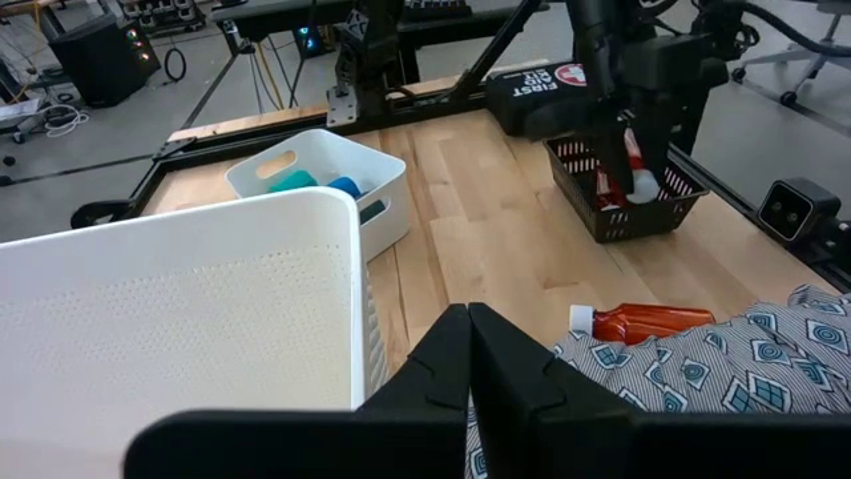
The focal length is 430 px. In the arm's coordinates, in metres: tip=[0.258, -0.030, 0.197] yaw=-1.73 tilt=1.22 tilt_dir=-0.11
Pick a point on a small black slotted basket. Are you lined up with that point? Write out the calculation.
Small black slotted basket: pixel (654, 218)
Spot straight below the gripper: below the picture
Offset right in the picture ~ 0.188 m
Offset up in the picture ~ 0.273 m
Picture right, in the arm's axes = (cos(yaw), sin(yaw)) = (cos(-1.73), sin(-1.73)) = (-0.159, -0.987)
Picture up, in the arm's axes = (-sin(yaw), cos(yaw)) = (0.987, -0.159)
Move = offset right * picture right + offset up * picture up = 0.188 * (-0.159, -0.987) + 0.273 * (0.987, -0.159) = (0.240, -0.229) m
Goal = tip + move = (0.258, -0.030) + (0.240, -0.229) = (0.498, -0.259) m
Distance to move = sqrt(0.240**2 + (-0.229)**2) = 0.332 m
Lined up (within 0.02 m)? 0.332 >= 0.02, so no
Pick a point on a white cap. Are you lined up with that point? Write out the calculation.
White cap: pixel (580, 312)
Spot straight below the gripper: below the picture
Offset right in the picture ~ 0.084 m
Offset up in the picture ~ 0.157 m
Picture right, in the arm's axes = (cos(yaw), sin(yaw)) = (cos(-1.73), sin(-1.73)) = (-0.159, -0.987)
Picture up, in the arm's axes = (-sin(yaw), cos(yaw)) = (0.987, -0.159)
Move = offset right * picture right + offset up * picture up = 0.084 * (-0.159, -0.987) + 0.157 * (0.987, -0.159) = (0.142, -0.108) m
Goal = tip + move = (0.258, -0.030) + (0.142, -0.108) = (0.400, -0.138) m
Distance to move = sqrt(0.142**2 + (-0.108)**2) = 0.178 m
Lined up (within 0.02 m)? 0.178 >= 0.02, so no
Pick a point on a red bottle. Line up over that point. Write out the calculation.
Red bottle: pixel (630, 323)
Spot straight below the gripper: below the picture
Offset right in the picture ~ 0.121 m
Offset up in the picture ~ 0.145 m
Picture right, in the arm's axes = (cos(yaw), sin(yaw)) = (cos(-1.73), sin(-1.73)) = (-0.159, -0.987)
Picture up, in the arm's axes = (-sin(yaw), cos(yaw)) = (0.987, -0.159)
Move = offset right * picture right + offset up * picture up = 0.121 * (-0.159, -0.987) + 0.145 * (0.987, -0.159) = (0.124, -0.142) m
Goal = tip + move = (0.258, -0.030) + (0.124, -0.142) = (0.382, -0.172) m
Distance to move = sqrt(0.124**2 + (-0.142)**2) = 0.189 m
Already lined up (within 0.02 m)? 0.189 >= 0.02, so no
